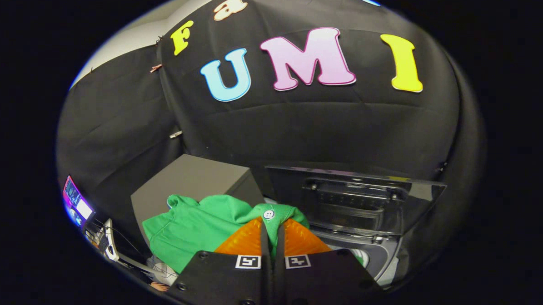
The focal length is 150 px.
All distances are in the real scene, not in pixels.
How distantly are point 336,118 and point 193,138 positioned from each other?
986 mm

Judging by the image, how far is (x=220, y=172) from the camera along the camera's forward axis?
0.363 metres

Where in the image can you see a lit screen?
[76, 200]

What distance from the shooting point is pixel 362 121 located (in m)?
0.541

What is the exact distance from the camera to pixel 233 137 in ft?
2.936

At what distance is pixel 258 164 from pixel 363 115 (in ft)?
2.395

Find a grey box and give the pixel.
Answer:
[192, 180]

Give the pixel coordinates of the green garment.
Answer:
(192,227)

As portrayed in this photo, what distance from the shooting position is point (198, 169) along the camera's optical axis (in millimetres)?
398

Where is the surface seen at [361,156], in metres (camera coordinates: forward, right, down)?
(0.654, 0.462, 0.026)

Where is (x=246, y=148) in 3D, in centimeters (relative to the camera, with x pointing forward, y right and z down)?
(91.9, -15.8, -3.1)

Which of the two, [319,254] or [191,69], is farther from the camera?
[191,69]

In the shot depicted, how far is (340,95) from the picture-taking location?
0.518m

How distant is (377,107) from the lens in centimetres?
47.0

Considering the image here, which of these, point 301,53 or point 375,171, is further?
point 375,171

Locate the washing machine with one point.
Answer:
[381,259]

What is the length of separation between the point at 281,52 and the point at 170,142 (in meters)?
1.037

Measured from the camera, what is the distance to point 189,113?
34.78 inches

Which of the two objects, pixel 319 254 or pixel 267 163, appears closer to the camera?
pixel 319 254

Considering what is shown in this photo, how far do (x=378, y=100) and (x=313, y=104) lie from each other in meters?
0.299

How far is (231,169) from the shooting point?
0.364 m
